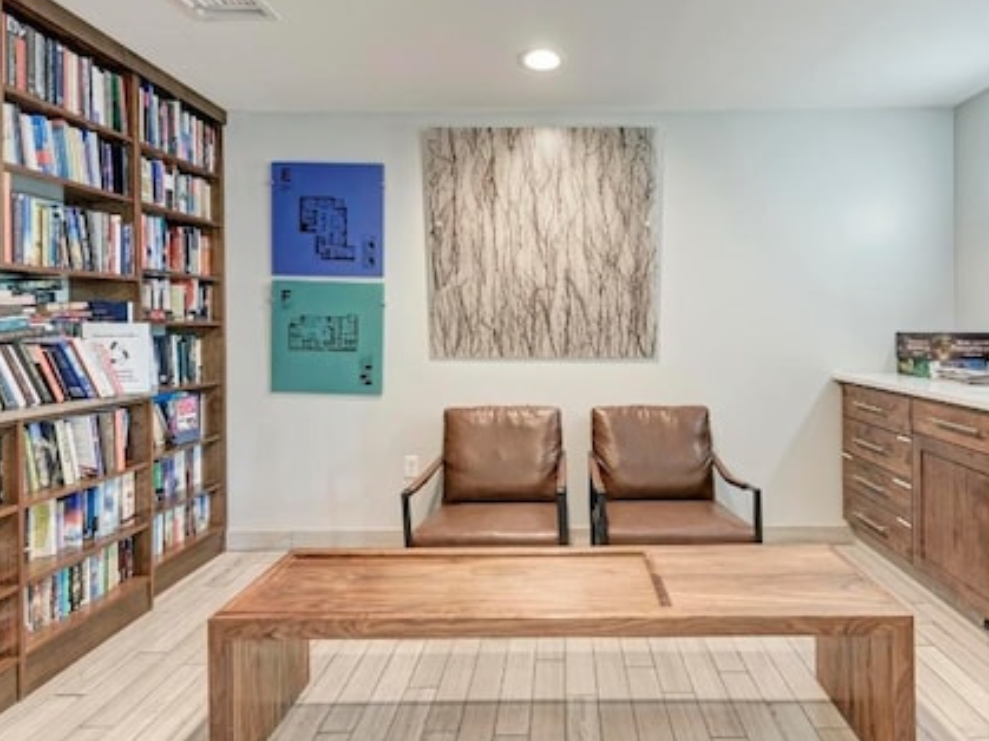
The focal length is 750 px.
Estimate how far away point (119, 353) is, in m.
3.064
